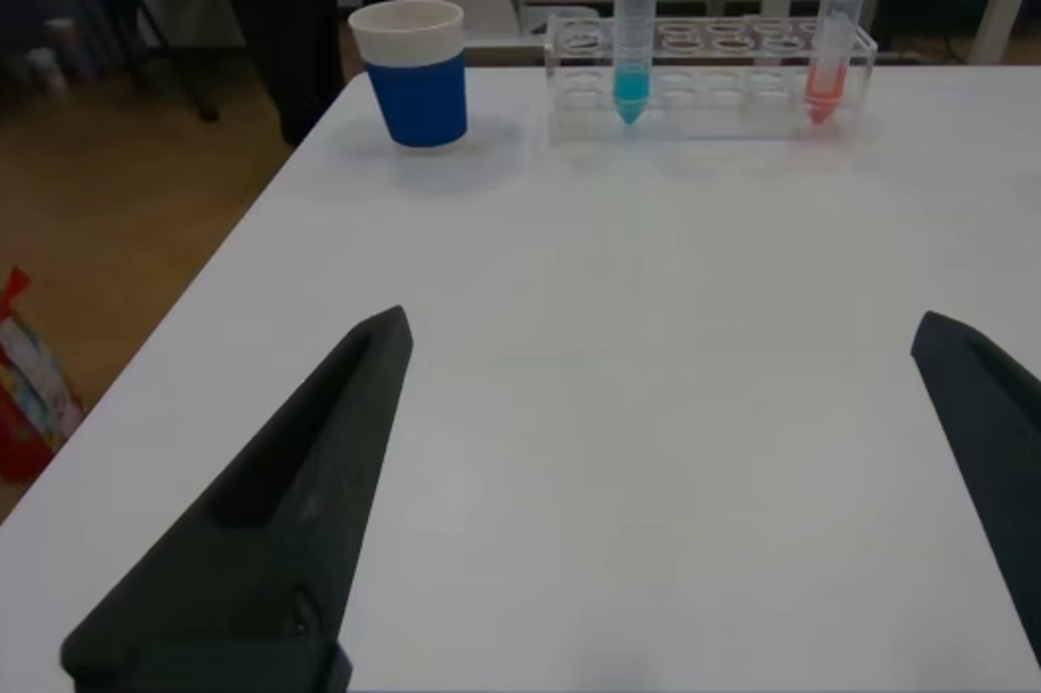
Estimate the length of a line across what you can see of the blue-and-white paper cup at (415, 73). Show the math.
Physical size ≈ 6.5 cm
Edges: (369, 75), (464, 71)
Apparent size = √((464 − 369)² + (75 − 71)²) = 95 px
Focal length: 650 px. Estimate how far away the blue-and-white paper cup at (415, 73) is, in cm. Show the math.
Depth = focal length × physical size ÷ apparent size = 650 × 6.5 ÷ 95 = 44.5 cm
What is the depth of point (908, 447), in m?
0.284
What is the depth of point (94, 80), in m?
2.520
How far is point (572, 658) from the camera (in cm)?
21.9
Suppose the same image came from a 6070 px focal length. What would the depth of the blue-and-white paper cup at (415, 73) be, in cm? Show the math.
Depth = focal length × physical size ÷ apparent size = 6070 × 6.5 ÷ 95 = 415.3 cm
